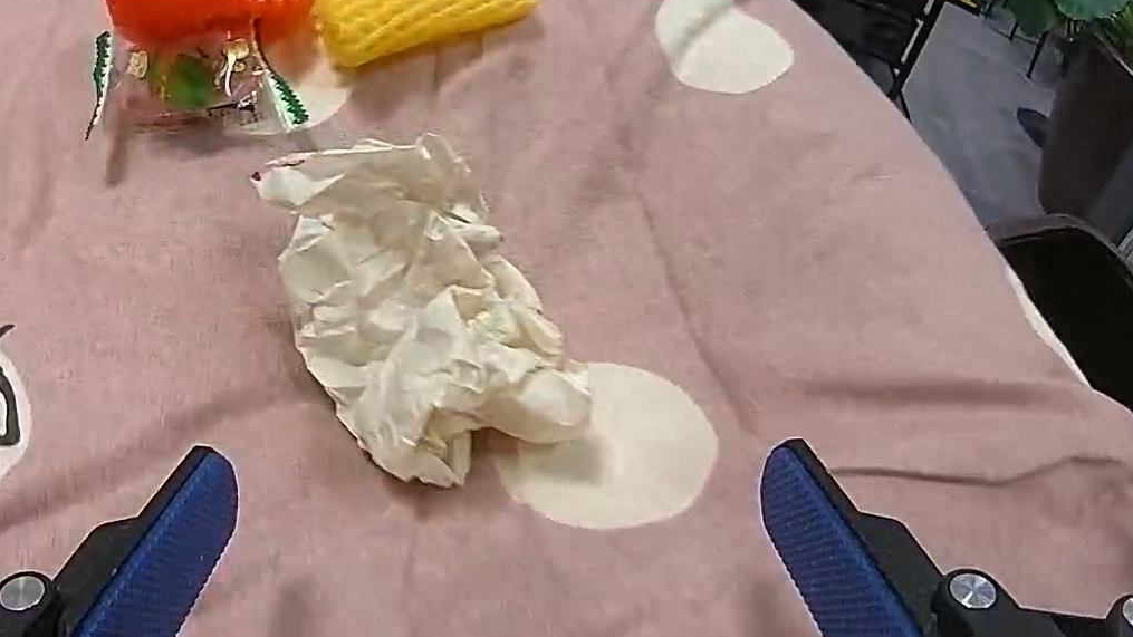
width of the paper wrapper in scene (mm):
62
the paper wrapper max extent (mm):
87
